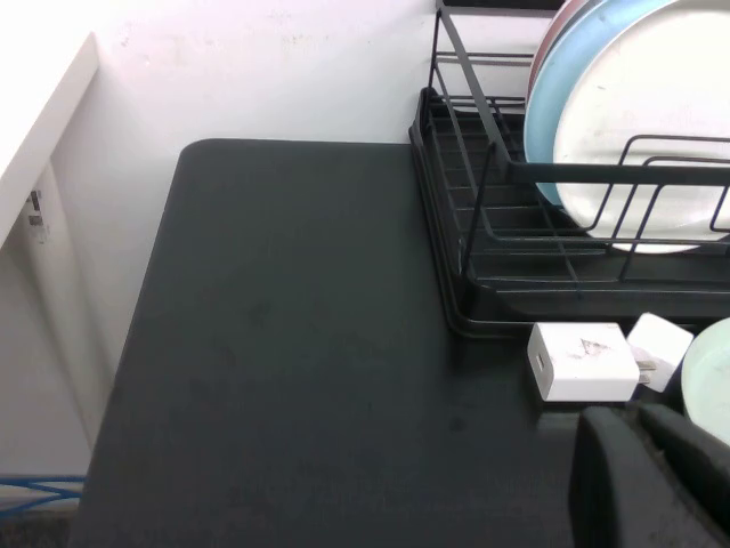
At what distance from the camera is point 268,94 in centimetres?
72.9

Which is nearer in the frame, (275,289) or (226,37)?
(275,289)

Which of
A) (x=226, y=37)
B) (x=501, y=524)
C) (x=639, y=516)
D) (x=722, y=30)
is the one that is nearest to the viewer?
(x=639, y=516)

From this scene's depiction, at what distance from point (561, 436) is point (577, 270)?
15.3cm

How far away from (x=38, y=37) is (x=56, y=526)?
0.865 m

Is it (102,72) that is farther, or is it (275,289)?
(102,72)

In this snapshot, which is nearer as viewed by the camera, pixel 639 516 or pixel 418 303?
pixel 639 516

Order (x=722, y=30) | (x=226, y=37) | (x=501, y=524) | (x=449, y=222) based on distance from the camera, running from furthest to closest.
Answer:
(x=226, y=37) → (x=449, y=222) → (x=722, y=30) → (x=501, y=524)

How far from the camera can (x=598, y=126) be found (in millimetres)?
475

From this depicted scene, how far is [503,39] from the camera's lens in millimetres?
703

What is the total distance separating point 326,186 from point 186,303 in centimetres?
20.0

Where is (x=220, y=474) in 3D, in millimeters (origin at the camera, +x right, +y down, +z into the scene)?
(-77, 105, 379)

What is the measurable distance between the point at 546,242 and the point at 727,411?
0.172 m

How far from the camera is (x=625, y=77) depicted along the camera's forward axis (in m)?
0.460

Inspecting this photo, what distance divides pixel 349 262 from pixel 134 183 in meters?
0.365

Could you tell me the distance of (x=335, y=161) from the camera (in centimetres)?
67.4

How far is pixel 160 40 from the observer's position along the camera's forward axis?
0.693m

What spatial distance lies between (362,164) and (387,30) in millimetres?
140

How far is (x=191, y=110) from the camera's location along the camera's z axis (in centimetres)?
73.8

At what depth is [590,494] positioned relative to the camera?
10.3 cm

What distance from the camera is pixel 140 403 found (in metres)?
0.415

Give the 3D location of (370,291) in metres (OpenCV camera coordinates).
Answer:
(0.007, 0.006, 0.514)

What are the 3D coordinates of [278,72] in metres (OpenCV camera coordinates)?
(-0.085, -0.218, 0.715)
